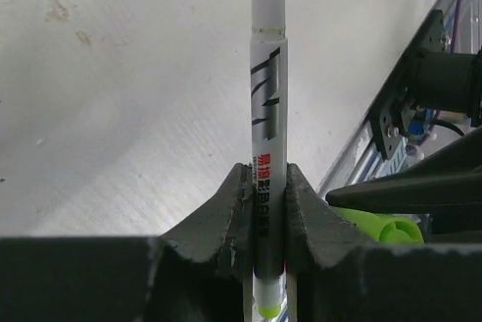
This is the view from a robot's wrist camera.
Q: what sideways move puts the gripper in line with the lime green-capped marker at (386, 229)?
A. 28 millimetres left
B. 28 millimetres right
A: B. 28 millimetres right
